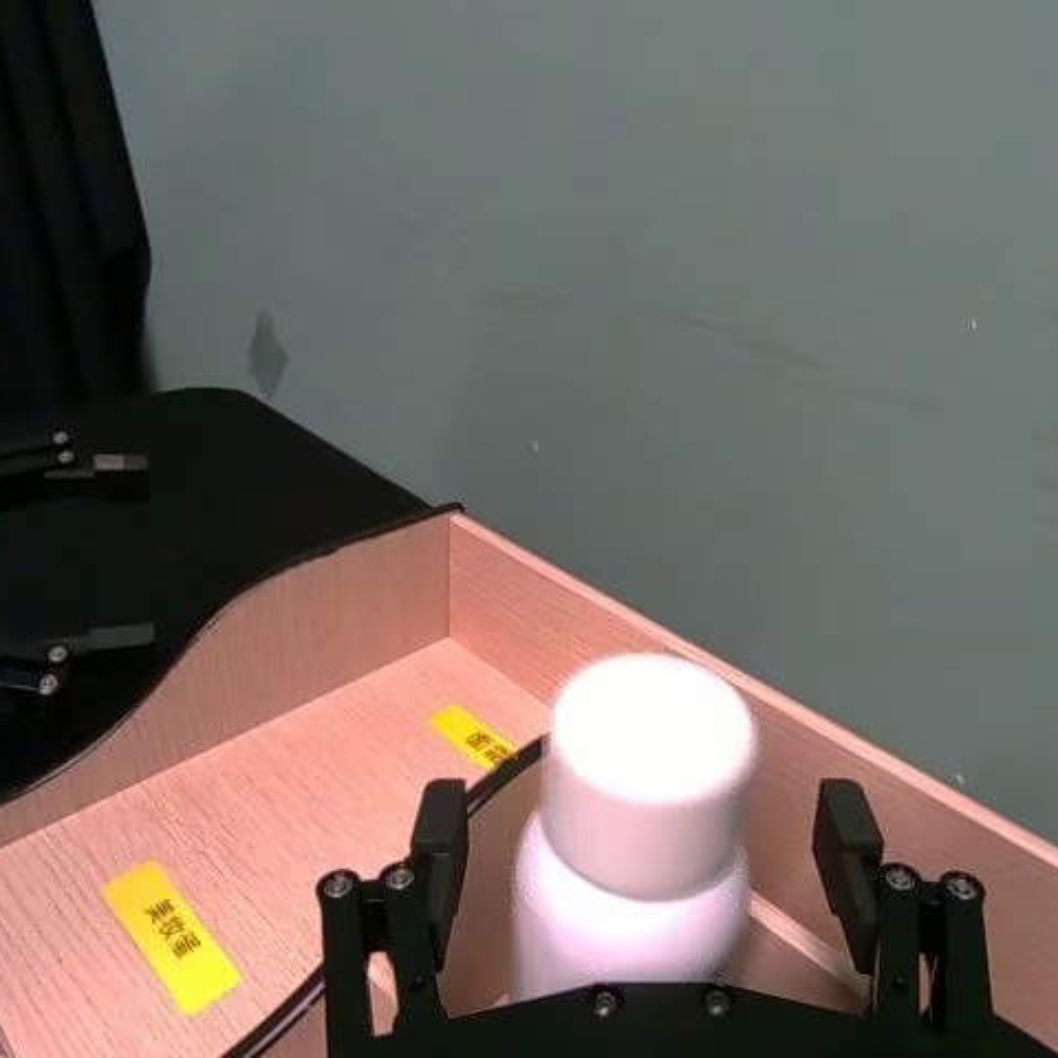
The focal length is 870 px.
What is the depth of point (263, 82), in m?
0.621
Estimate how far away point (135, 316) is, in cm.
90.5
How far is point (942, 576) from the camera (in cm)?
37.1
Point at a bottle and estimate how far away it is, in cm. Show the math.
Location: (631, 887)
Endpoints: (527, 823), (742, 836)
Apparent size = sqrt((742 - 527)^2 + (836 - 823)^2) = 215 px
Physical size: about 3.7 cm
Distance = focal length * physical size / apparent size = 870 * 3.7 / 215 = 15.0 cm
